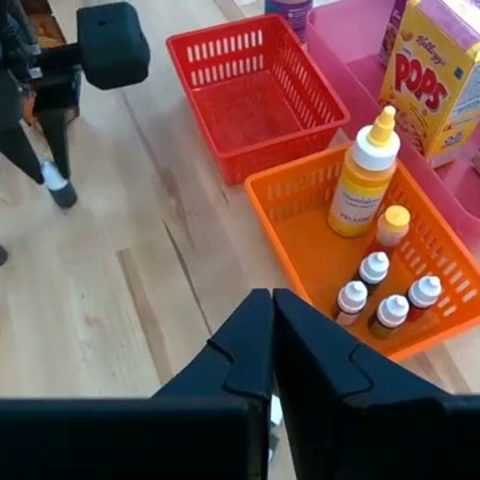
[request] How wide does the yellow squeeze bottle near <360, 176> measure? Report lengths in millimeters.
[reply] 32 millimeters
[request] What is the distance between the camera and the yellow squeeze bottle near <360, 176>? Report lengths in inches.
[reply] 11.1 inches
